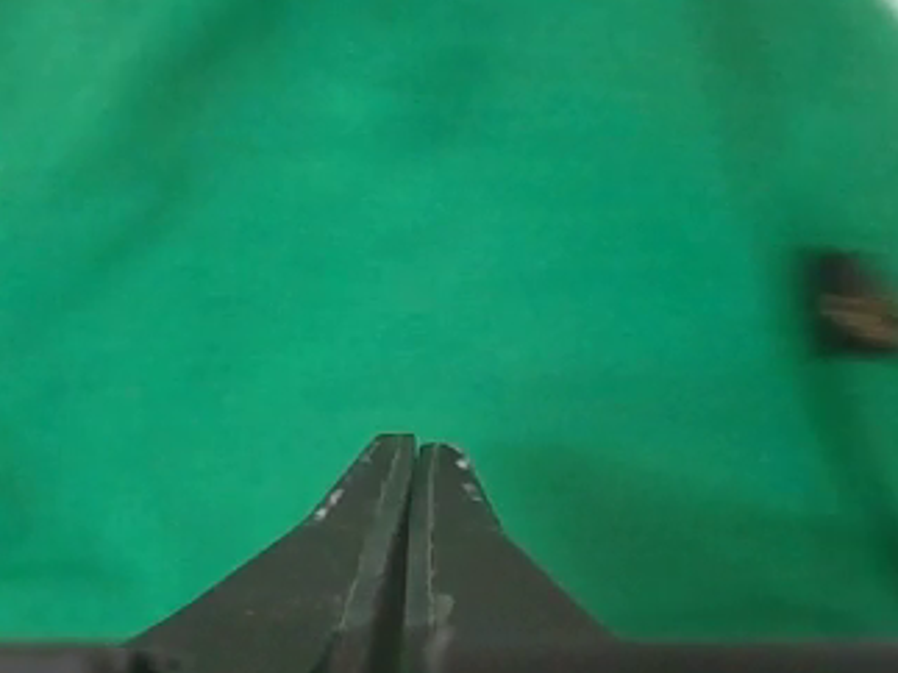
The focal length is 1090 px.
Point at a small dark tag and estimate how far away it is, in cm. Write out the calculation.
Position in the image: (852, 304)
Endpoints: (861, 257), (861, 357)
Size in pixels = 357 - 257 = 100 px
Real size ≈ 1.5 cm
Distance from the camera = focal length * real size / size in pixels = 1090 * 1.5 / 100 = 16.4 cm
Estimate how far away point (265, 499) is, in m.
0.21
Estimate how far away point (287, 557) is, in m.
0.10
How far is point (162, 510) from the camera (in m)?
0.22
